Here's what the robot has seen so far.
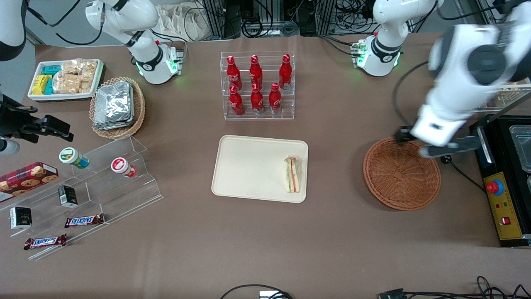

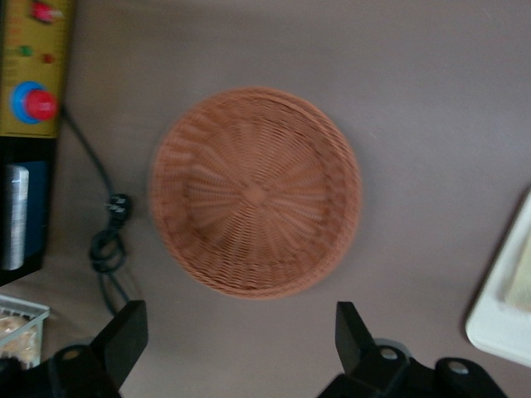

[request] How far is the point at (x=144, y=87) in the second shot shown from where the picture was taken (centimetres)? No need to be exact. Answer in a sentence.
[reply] The distance from the camera to the point at (x=144, y=87) in the second shot shown is 49 cm.
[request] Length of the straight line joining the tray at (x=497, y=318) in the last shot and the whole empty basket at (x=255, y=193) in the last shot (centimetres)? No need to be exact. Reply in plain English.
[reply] Straight-line distance, the tray at (x=497, y=318) in the last shot to the whole empty basket at (x=255, y=193) in the last shot: 40 cm.
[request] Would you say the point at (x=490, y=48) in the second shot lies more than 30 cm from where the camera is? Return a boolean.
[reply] true
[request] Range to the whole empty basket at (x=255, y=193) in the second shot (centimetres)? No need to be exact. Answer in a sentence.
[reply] The estimated depth of the whole empty basket at (x=255, y=193) in the second shot from the camera is 48 cm.
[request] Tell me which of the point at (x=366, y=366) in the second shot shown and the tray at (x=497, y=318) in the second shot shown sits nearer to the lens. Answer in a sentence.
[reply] Depth-wise, of the point at (x=366, y=366) in the second shot shown and the tray at (x=497, y=318) in the second shot shown, the nearer is the point at (x=366, y=366) in the second shot shown.
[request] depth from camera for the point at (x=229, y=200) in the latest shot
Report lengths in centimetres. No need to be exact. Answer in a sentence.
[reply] Seen from the camera, the point at (x=229, y=200) in the latest shot lies at a depth of 49 cm.
